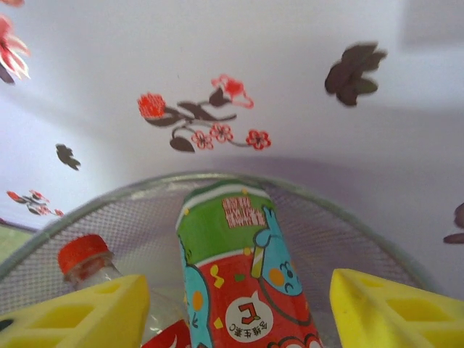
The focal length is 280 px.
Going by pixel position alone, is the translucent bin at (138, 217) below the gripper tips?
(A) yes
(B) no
B
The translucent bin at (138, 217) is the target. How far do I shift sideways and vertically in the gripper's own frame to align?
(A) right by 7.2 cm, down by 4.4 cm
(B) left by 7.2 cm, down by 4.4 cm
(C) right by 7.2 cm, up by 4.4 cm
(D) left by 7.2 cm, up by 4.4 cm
B
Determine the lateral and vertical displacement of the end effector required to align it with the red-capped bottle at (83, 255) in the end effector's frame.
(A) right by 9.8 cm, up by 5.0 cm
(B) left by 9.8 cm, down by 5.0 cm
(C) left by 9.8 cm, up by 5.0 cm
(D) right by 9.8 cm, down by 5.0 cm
B
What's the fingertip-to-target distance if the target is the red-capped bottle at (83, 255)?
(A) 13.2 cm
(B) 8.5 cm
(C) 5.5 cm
A
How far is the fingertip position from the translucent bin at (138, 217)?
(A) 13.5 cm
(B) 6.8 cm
A
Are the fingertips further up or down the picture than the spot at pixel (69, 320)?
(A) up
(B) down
A
